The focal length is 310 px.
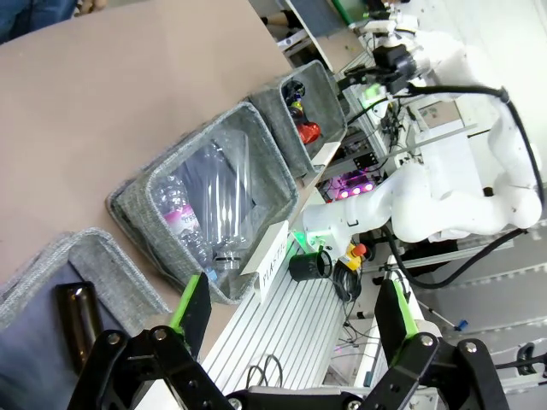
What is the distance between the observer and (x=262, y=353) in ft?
2.414

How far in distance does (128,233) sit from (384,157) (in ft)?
5.709

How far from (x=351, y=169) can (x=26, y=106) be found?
1.955 meters

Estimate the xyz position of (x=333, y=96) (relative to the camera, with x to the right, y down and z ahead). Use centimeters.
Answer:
(16.9, -31.8, 81.9)

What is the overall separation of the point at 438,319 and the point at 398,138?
175.5 cm

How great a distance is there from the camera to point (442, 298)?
263.3 cm

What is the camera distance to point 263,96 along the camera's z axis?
62.5 cm

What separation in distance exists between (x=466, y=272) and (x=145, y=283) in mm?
3092

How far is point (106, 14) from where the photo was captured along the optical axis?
17.21 inches

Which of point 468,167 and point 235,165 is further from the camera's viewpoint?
point 468,167

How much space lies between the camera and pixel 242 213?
1.939 feet

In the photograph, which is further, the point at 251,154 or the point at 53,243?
the point at 251,154

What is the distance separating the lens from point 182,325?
104 mm

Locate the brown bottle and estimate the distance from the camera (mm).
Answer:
(77, 318), 297 mm

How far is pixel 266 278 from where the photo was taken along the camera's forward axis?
51.8 centimetres

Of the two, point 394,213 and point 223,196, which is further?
point 394,213

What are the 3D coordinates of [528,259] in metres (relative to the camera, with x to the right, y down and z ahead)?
(2.330, 0.454, 2.120)

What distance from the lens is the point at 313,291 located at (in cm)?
95.9
